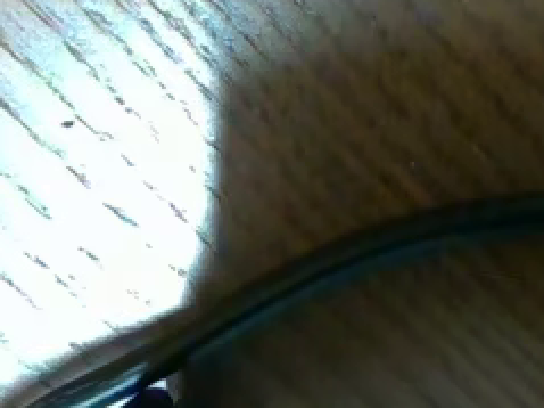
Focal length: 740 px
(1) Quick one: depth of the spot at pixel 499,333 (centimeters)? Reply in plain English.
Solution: Relative to the camera, the spot at pixel 499,333 sits at a depth of 9.0 cm.
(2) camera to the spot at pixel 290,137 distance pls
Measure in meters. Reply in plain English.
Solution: The spot at pixel 290,137 is at a depth of 0.086 m.
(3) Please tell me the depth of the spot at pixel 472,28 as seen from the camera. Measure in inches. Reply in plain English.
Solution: The depth of the spot at pixel 472,28 is 3.1 in.
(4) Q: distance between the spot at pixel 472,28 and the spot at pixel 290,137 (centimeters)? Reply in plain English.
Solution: A straight line from the spot at pixel 472,28 to the spot at pixel 290,137 would be 2.4 cm long.
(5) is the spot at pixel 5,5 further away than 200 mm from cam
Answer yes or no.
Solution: No
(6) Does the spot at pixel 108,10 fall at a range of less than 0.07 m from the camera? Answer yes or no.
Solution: No
